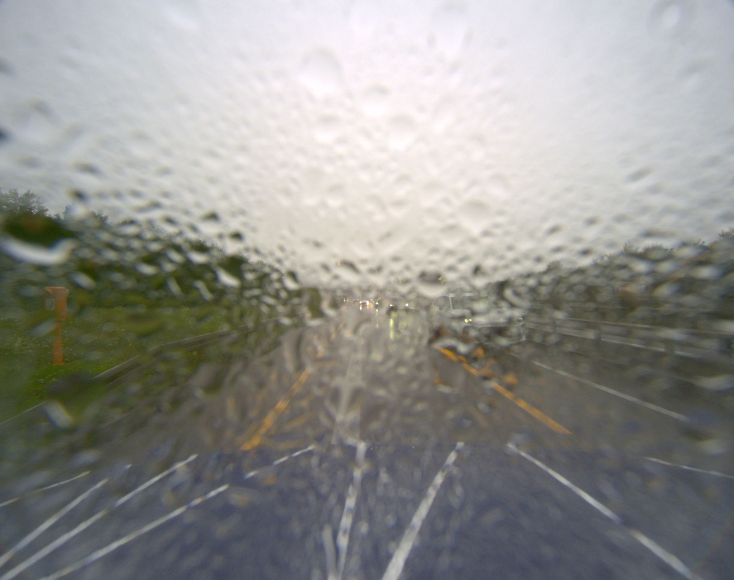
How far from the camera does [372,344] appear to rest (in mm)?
9736

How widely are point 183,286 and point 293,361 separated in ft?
141

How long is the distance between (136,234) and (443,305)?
45.2m

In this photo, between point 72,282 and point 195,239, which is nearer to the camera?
point 72,282

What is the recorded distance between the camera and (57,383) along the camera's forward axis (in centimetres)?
567

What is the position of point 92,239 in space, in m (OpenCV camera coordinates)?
(-32.35, -5.82, 33.39)

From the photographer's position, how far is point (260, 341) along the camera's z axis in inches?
394

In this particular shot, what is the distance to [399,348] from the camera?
909 centimetres

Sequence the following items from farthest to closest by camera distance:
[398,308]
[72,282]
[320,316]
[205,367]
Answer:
[72,282], [398,308], [320,316], [205,367]

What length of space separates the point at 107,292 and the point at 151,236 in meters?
18.0

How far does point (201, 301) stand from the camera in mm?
44552

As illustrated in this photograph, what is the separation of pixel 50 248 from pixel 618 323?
50587 millimetres

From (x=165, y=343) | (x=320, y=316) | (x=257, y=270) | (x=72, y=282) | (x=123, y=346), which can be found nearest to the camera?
(x=123, y=346)

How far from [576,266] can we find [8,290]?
78.4 m

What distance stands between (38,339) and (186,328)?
6.83m

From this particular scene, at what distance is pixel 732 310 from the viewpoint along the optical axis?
390 inches

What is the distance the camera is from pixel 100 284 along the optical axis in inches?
1262

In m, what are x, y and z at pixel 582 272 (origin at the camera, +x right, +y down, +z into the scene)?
(36.88, -2.93, 48.99)

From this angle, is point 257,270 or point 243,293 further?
point 257,270

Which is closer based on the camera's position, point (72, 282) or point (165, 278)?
point (72, 282)

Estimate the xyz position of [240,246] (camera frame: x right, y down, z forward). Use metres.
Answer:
(-26.22, -8.71, 58.67)

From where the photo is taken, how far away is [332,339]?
1134cm

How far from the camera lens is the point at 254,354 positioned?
8895mm
